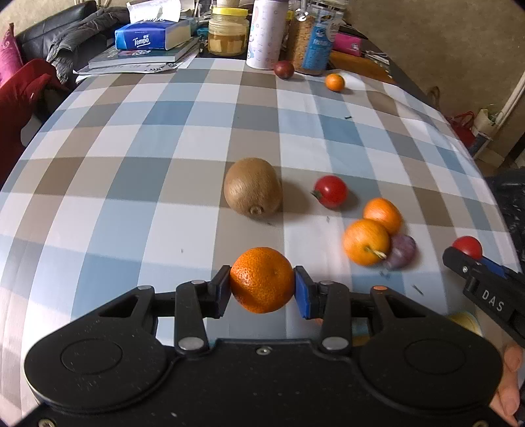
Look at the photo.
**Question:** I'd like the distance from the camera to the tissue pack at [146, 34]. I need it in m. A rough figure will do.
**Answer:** I'd estimate 0.37 metres.

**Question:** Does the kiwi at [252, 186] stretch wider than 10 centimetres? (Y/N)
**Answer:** N

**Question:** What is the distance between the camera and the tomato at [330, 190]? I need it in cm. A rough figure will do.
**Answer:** It's about 23 centimetres away.

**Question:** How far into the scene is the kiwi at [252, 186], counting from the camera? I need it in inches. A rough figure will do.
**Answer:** 8 inches from the camera.

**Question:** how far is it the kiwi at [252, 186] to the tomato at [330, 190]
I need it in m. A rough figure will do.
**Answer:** 0.08 metres or so.

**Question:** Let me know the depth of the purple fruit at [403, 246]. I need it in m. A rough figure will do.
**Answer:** That's 0.20 metres.

